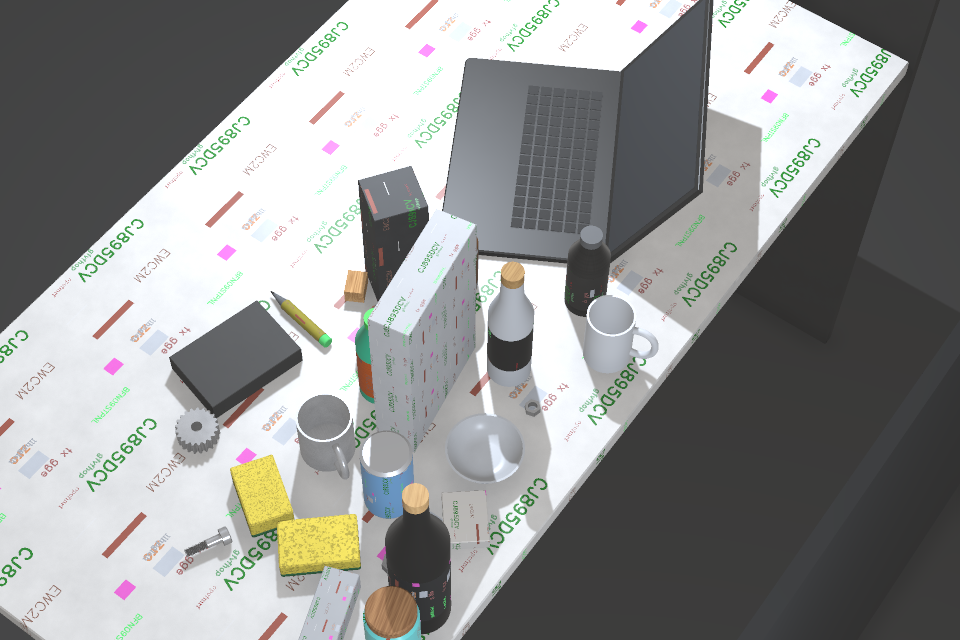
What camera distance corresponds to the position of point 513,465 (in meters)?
2.309

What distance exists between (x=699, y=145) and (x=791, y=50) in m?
0.437

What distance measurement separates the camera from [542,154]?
8.495 ft

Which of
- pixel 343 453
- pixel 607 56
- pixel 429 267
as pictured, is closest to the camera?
pixel 429 267

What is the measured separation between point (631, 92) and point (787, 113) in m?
0.240

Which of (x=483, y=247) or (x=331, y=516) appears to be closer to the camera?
(x=331, y=516)

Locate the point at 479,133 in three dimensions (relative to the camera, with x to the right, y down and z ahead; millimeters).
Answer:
(-1, -275, 2611)

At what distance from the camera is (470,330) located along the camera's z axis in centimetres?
236.0

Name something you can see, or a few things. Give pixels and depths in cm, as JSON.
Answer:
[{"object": "bottle", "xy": [510, 329], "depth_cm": 227.2}, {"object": "laptop", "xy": [581, 146], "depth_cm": 259.8}]

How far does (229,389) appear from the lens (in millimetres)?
2348

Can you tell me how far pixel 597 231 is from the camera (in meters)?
2.340

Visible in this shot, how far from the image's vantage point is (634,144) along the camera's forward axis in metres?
2.541

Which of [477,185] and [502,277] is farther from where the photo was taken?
[477,185]

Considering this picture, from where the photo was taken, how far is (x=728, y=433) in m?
3.270

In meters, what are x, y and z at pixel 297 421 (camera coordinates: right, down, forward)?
(-0.233, 0.130, 2.267)

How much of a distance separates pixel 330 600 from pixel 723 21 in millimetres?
1138

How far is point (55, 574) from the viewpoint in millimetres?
2235

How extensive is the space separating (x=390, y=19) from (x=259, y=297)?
1.787ft
